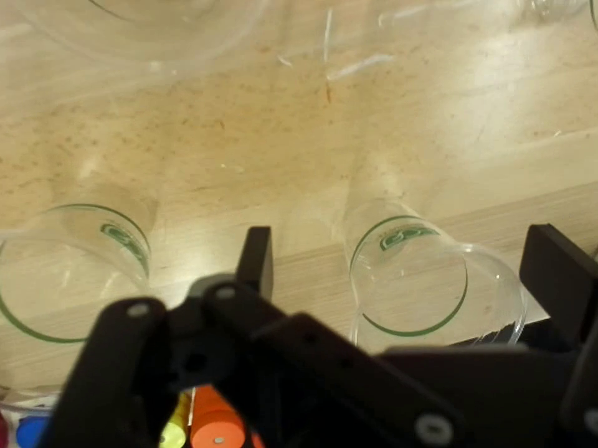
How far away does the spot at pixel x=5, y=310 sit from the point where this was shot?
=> About 31.1 centimeters.
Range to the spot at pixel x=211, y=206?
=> About 29.5 centimeters.
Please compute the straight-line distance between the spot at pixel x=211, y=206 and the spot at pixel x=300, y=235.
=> About 6.1 centimeters.
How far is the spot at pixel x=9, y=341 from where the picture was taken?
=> About 32.2 centimeters.
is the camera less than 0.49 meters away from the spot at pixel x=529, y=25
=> Yes.
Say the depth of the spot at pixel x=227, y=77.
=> About 26.6 centimeters.
